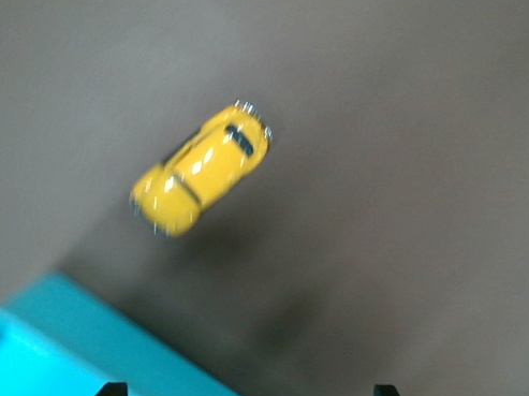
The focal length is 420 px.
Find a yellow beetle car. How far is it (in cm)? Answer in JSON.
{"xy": [228, 147], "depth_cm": 27.8}
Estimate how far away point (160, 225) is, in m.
0.291
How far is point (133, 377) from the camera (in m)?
0.262
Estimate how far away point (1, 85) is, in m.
0.269
